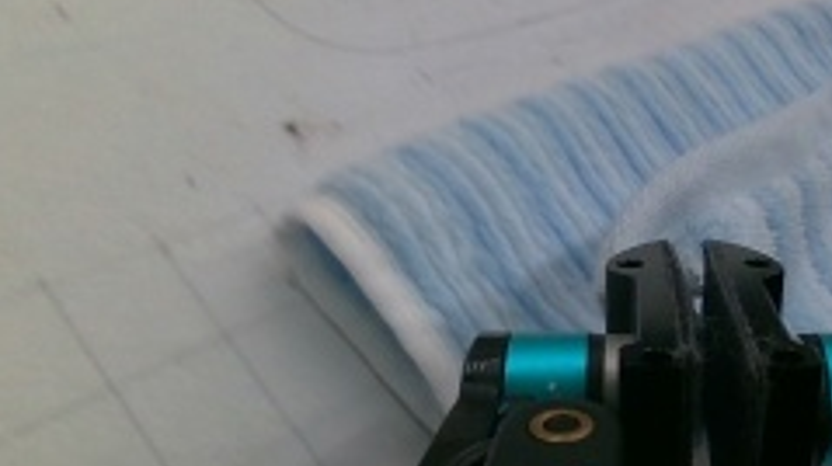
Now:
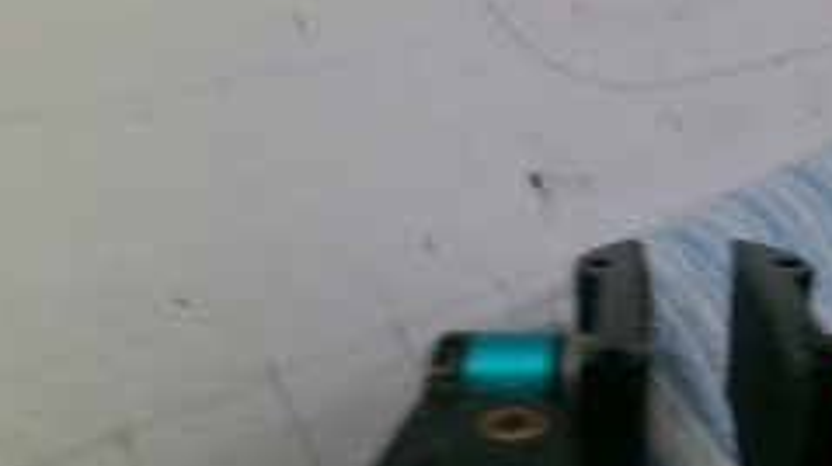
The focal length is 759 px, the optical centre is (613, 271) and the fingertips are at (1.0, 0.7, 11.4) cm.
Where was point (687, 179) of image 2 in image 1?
[432, 118]
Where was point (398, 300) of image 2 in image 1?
[161, 225]
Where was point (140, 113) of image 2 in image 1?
out of view
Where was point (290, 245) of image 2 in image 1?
[58, 188]
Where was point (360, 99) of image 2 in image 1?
[123, 72]
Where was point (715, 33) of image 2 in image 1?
[466, 3]
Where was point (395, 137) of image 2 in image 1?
[157, 100]
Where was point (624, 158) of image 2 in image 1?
[375, 106]
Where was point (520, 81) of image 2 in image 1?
[277, 51]
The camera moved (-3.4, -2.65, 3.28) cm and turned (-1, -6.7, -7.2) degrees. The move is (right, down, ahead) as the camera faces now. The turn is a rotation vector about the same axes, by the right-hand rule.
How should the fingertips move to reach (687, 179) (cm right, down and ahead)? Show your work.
Same point in image 1: (432, 118)
Lens distortion: small
Corrected for the turn = (432, 118) rotated by (1, 6.7, 7.2) degrees = (544, 92)
Shift in x = 544 - 687 = -143 px
Pixels from centre = 544 - 613 = -69 px
Depth = (focal length · move right - pixels from centre · move ahead) / shift = (759 · (-3.4) - (-69) · 3.28) / (-143) = (-2580.6 - (-226.32)) / (-143) = -2354.28 / (-143) = 16.5 cm
Right of the camera = (x - centre x) · depth / focal length = (687 - 613) · 16.5 / 759 = 1.6 cm
Down from the camera = (y - centre y) · depth / focal length = (179 - 271) · 16.5 / 759 = -2.0 cm
From the fingertips = (right, down, depth) - fingertips = (1.6, -2.0, 16.5) - (1.0, 0.7, 11.4) = (0.6, -2.7, 5.1) cm
Is that point where the fingertips would close? no
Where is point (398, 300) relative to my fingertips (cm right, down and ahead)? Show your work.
Same point in image 1: (161, 225)
Lens distortion: small
Corrected for the turn = (161, 225) rotated by (1, 6.7, 7.2) degrees = (282, 167)
Shift in y = 167 - 300 = -133 px
Pixels from centre = 167 - 271 = -104 px
Depth = (focal length · move down - pixels from centre · move ahead) / shift = (759 · (-2.65) - (-104) · 3.28) / (-133) = (-2011.35 - (-341.12)) / (-133) = -1670.23 / (-133) = 12.6 cm
Right of the camera = (x - centre x) · depth / focal length = (398 - 613) · 12.6 / 759 = -3.6 cm
Down from the camera = (y - centre y) · depth / focal length = (300 - 271) · 12.6 / 759 = 0.5 cm
From the fingertips = (right, down, depth) - fingertips = (-3.6, 0.5, 12.6) - (1.0, 0.7, 11.4) = (-4.6, -0.2, 1.2) cm
Is that point where the fingertips would close? maybe
